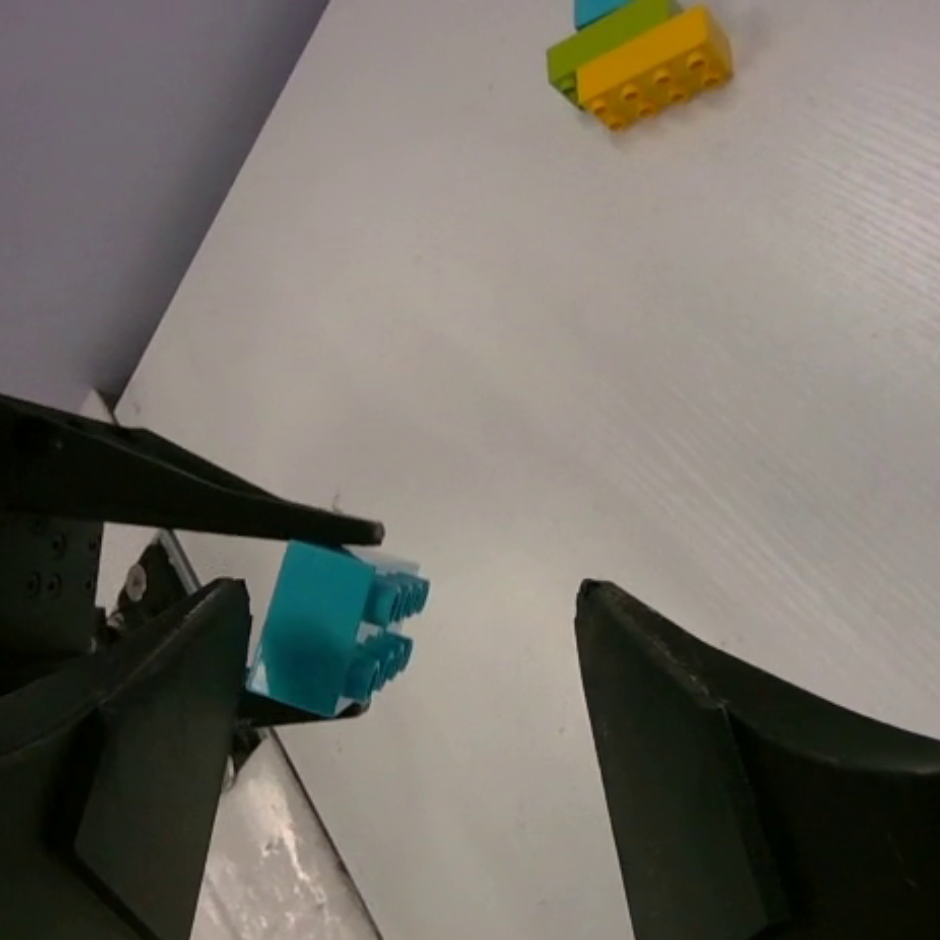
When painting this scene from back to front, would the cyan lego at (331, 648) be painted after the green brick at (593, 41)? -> Yes
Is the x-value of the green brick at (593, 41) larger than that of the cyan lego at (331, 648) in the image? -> Yes
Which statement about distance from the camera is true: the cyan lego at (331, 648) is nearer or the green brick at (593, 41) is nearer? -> The cyan lego is nearer
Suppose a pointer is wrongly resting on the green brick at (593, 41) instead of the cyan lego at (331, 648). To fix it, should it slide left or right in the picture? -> Left
